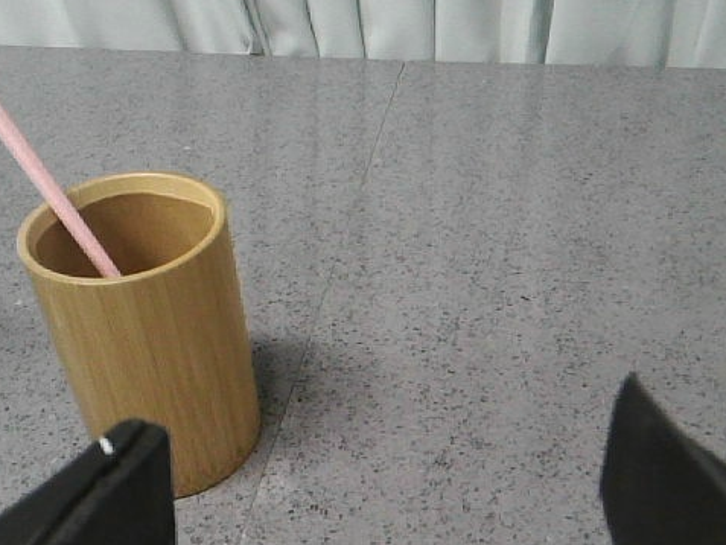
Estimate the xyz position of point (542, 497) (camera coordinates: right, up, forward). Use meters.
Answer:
(0.083, -0.103, 0.347)

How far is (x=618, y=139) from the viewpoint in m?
0.609

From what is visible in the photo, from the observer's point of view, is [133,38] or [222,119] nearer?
[222,119]

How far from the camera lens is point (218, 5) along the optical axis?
30.01 inches

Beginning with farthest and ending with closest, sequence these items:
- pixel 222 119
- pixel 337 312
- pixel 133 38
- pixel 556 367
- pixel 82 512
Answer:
pixel 133 38, pixel 222 119, pixel 337 312, pixel 556 367, pixel 82 512

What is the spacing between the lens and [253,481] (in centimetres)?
36.0

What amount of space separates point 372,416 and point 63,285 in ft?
0.565

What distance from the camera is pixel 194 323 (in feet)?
1.001

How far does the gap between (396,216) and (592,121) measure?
21.8 centimetres

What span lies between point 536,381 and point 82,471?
1.103 ft

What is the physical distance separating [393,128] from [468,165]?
8.7 cm

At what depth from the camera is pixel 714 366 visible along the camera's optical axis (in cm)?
40.7

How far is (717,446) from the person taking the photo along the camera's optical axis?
14.38 inches

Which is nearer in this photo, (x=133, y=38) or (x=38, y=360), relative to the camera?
(x=38, y=360)

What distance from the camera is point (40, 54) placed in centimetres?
80.2

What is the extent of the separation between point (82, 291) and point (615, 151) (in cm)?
44.8

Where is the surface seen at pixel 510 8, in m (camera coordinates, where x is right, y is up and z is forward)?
(0.142, 0.253, 0.718)

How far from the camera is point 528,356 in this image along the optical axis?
0.419 m

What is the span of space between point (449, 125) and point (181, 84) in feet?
0.893

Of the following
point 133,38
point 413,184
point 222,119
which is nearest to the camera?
point 413,184

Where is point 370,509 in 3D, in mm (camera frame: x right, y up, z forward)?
(4, -108, 346)

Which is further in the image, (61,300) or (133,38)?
(133,38)

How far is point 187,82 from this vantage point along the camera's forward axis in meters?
0.730
